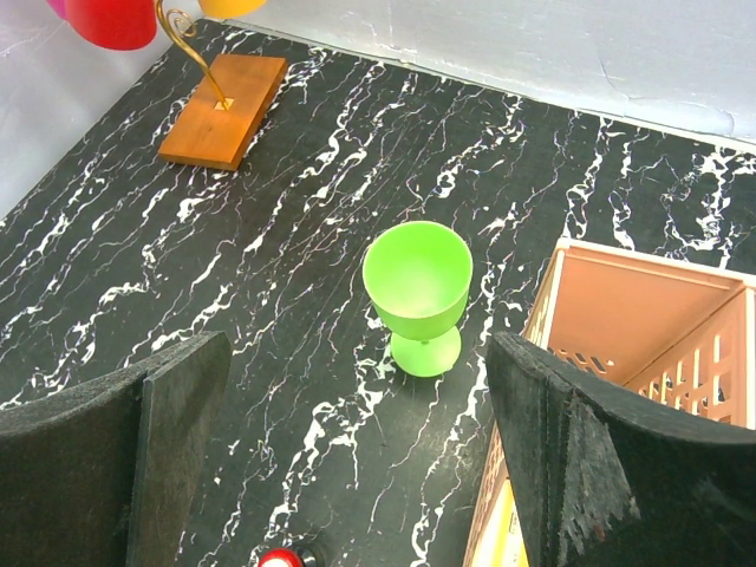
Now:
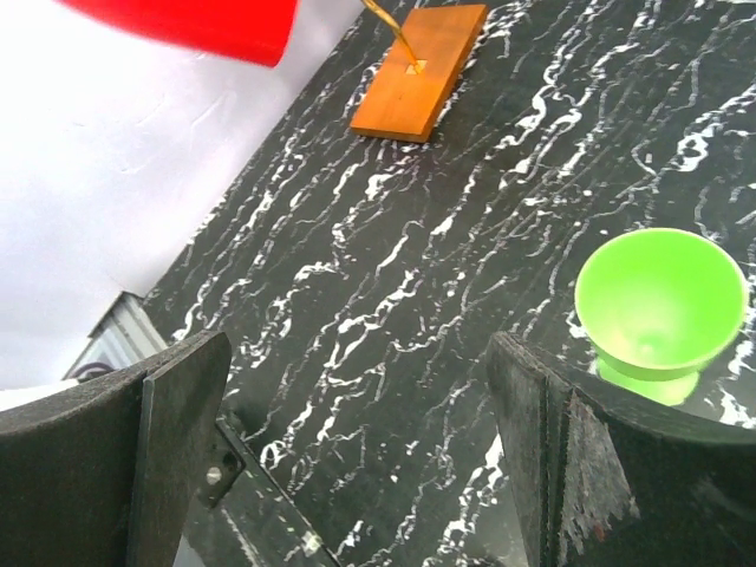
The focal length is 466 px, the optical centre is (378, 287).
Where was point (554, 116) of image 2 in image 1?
[346, 153]
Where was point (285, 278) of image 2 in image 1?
[87, 302]
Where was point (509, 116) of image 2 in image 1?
[310, 151]
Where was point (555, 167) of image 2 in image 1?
[349, 193]
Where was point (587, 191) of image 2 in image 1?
[375, 212]
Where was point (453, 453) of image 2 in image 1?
[273, 444]
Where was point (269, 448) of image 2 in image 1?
hidden
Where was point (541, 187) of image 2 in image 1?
[338, 209]
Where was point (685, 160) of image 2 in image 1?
[442, 189]
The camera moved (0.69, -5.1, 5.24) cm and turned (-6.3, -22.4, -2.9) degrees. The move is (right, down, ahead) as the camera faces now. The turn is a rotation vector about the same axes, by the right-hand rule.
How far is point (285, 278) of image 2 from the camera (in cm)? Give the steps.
Same point in image 1: (87, 302)
Lens distortion: small
Corrected for the turn = (87, 302) rotated by (6.3, 22.4, 2.9) degrees = (300, 243)
Disparity in y = 243 - 278 = -35 px
Pixels from centre = 243 - 287 = -44 px
Depth = (focal length · move down - pixels from centre · move ahead) / disparity = (466 · (-5.1) - (-44) · 5.24) / (-35) = (-2376.6 - (-230.56)) / (-35) = -2146.04 / (-35) = 61.3 cm
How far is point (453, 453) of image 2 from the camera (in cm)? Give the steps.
Same point in image 1: (273, 444)
Lens distortion: small
Corrected for the turn = (273, 444) rotated by (6.3, 22.4, 2.9) degrees = (452, 386)
Disparity in y = 386 - 453 = -67 px
Pixels from centre = 386 - 287 = 99 px
Depth = (focal length · move down - pixels from centre · move ahead) / disparity = (466 · (-5.1) - 99 · 5.24) / (-67) = (-2376.6 - 518.76) / (-67) = -2895.36 / (-67) = 43.2 cm
